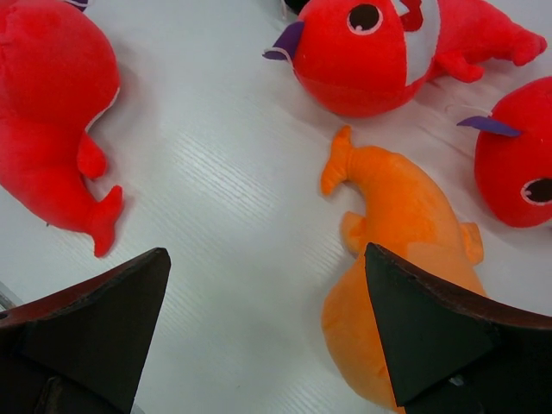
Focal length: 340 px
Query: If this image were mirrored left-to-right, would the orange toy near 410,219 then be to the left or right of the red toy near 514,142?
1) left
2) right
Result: 2
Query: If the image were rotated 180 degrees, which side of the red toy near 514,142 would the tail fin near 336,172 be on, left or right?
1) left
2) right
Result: 2
